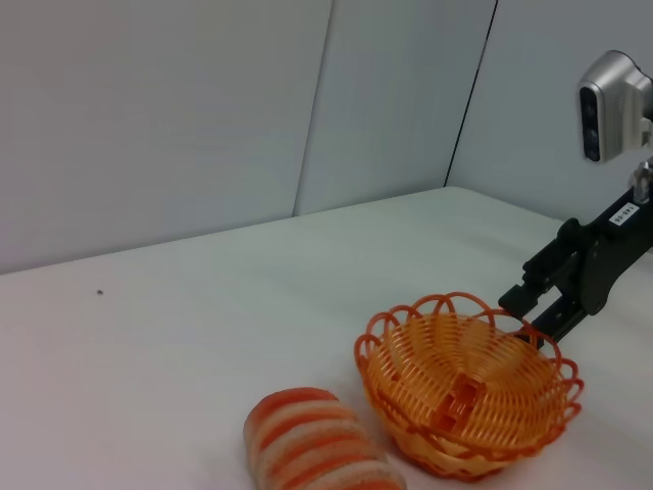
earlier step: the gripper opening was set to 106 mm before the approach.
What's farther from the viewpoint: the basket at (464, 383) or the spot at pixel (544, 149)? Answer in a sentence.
Ranking the basket at (464, 383) and the spot at pixel (544, 149) by depth, the farther comes out as the spot at pixel (544, 149).
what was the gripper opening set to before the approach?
106 mm
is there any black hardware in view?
yes, the gripper on the right side is black.
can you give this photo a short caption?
a robot gripper reaches the rim of an orange woven basket beside a striped, bread-like object.
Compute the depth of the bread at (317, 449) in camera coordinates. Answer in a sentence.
From the lens, the bread at (317, 449) is about 27.9 cm away.
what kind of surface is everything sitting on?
a plain white tabletop
